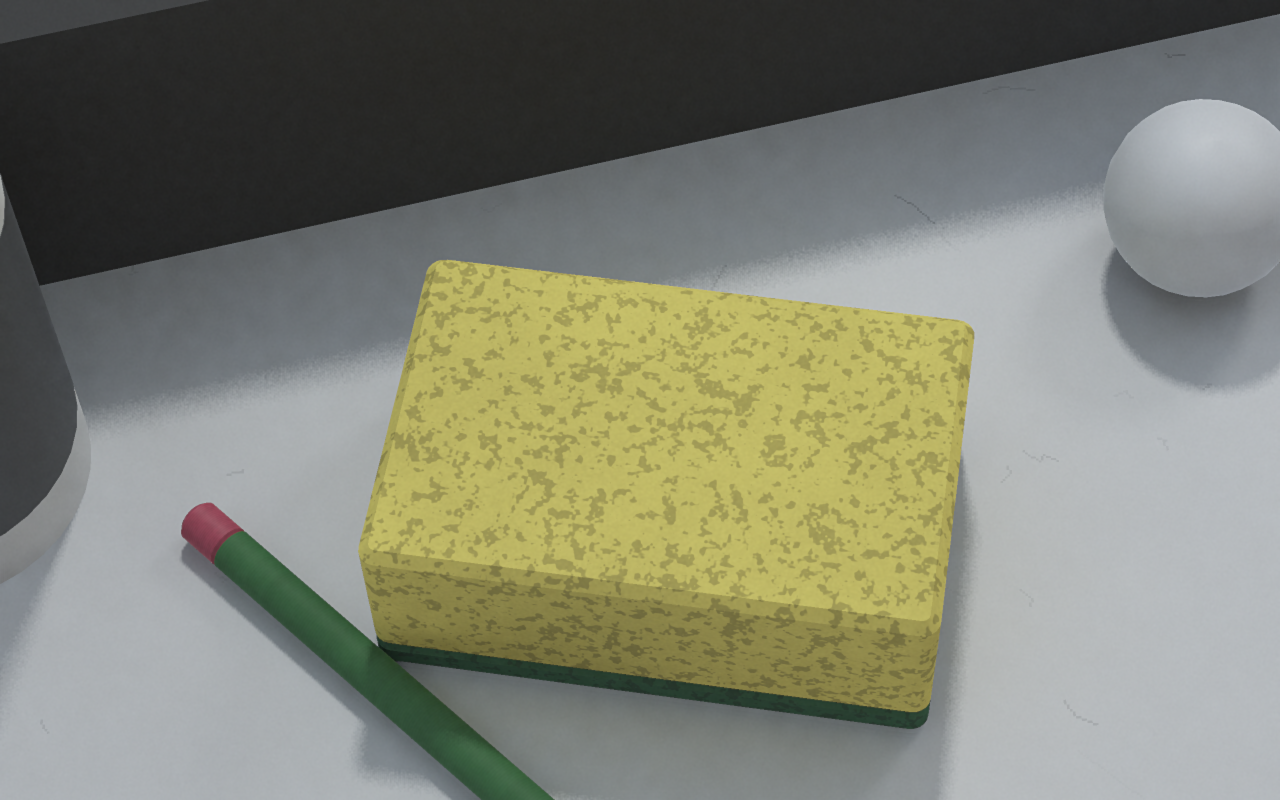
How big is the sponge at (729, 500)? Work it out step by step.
Actual size ~ 10.4 cm
Endpoints: (380, 459), (951, 526)
Size in the image = sqrt((951 - 380)**2 + (526 - 459)**2) = 575 px
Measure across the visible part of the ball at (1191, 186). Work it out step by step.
Actual size ~ 3.9 cm
Endpoints: (1191, 100), (1191, 296)
Size in the image = 296 - 100 = 196 px
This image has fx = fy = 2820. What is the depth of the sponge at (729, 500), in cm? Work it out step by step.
Depth = focal length * actual size / size in the image = 2820 * 10.4 / 575 = 51.0 cm
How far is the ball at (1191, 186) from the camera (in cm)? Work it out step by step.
Depth = focal length * actual size / size in the image = 2820 * 3.9 / 196 = 56.1 cm
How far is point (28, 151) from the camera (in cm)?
55.4
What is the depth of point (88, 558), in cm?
55.3
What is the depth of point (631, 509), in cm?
51.0
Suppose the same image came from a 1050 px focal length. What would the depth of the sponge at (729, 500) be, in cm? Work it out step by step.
Depth = focal length * actual size / size in the image = 1050 * 10.4 / 575 = 19.0 cm
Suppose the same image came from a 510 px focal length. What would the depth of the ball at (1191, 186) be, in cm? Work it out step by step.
Depth = focal length * actual size / size in the image = 510 * 3.9 / 196 = 10.1 cm
